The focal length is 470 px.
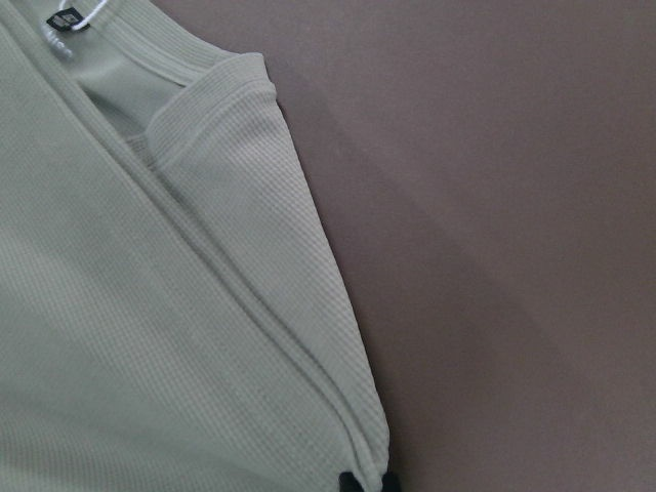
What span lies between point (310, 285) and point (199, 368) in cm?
5.3

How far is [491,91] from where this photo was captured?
20.1 cm

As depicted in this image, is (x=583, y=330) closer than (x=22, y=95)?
Yes

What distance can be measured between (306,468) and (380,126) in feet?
0.46

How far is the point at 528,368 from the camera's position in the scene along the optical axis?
19.3 cm

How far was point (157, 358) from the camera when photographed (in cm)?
18.6

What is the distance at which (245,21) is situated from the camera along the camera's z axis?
21.7cm

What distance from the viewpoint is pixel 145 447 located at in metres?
0.19

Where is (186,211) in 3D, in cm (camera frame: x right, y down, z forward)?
(-6.4, -1.5, 21.1)

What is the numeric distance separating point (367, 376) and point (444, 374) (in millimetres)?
43

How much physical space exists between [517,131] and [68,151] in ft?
0.66

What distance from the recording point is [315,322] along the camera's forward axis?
7.22 inches

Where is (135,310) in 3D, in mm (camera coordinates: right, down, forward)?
(-80, 27, 195)

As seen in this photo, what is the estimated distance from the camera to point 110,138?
21.7cm

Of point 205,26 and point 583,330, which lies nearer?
point 583,330

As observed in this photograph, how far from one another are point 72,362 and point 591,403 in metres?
0.21

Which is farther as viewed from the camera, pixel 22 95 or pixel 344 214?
pixel 22 95

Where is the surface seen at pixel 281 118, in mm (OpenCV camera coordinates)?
(-21, -56, 212)

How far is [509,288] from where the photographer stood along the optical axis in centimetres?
19.6

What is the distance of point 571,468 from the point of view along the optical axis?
18.9 cm

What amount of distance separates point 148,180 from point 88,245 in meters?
0.04
